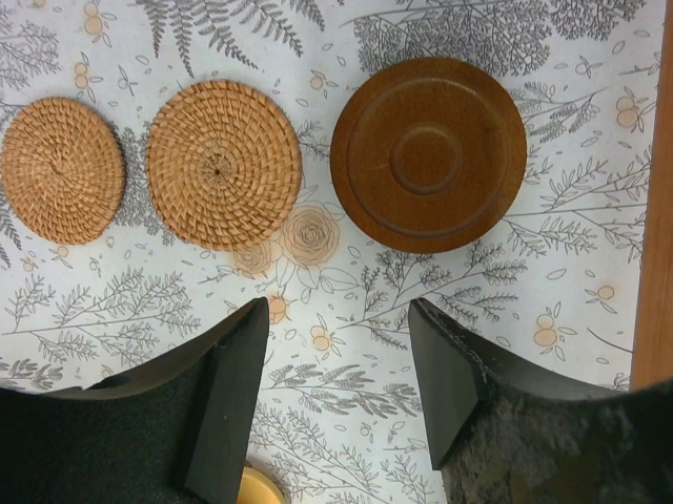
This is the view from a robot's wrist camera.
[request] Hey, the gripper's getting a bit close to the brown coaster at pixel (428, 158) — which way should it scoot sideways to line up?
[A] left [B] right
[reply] B
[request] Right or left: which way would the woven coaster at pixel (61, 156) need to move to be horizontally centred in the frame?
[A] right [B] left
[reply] A
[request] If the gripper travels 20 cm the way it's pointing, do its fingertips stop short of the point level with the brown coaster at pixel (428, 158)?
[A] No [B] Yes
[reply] A
